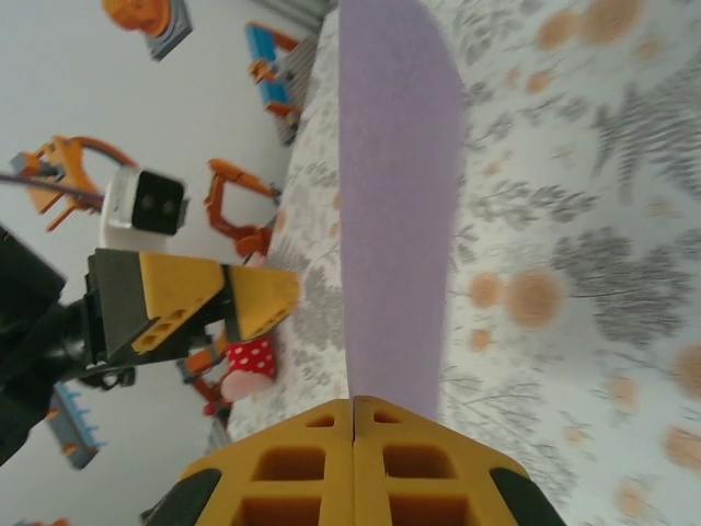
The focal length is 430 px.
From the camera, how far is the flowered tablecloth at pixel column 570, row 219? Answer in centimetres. 28.5 centimetres
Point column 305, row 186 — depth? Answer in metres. 0.637 metres
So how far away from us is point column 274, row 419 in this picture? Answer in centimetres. 59.6 centimetres
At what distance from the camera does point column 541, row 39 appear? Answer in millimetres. 326 millimetres
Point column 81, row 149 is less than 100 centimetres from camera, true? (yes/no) Yes
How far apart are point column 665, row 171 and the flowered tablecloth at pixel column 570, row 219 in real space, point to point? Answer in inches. 2.3 inches
